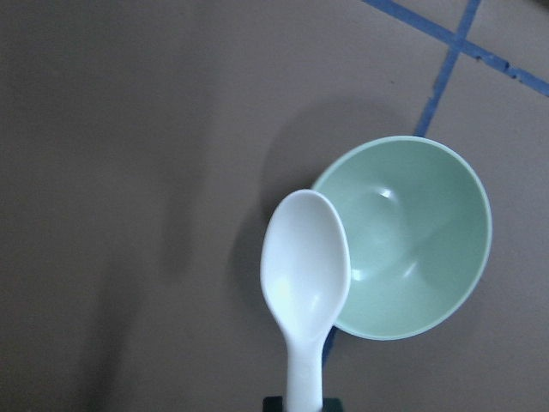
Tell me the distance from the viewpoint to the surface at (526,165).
approximately 33.5 cm
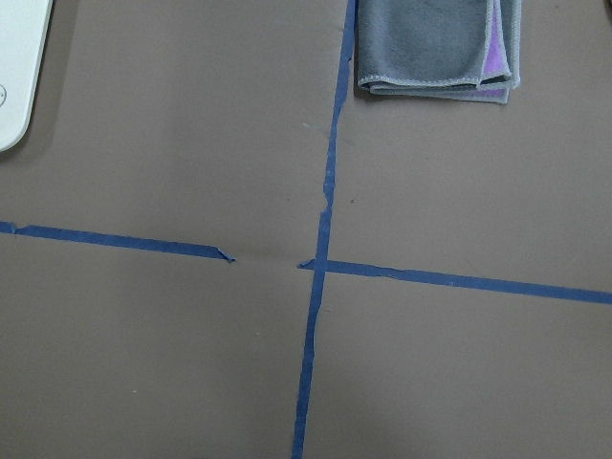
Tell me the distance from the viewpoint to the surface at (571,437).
approximately 37.1 cm
